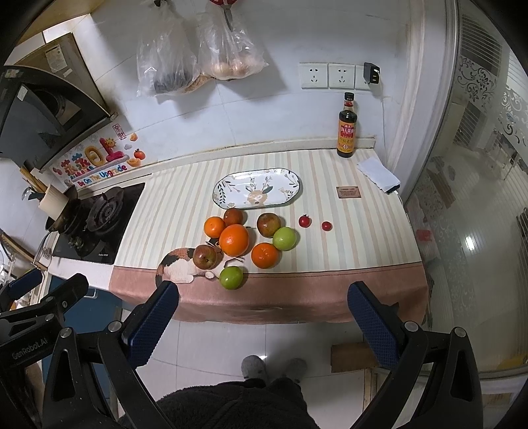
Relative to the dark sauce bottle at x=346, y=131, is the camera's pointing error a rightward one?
no
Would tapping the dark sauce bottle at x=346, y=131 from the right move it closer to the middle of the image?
yes
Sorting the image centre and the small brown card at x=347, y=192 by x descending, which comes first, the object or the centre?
the object
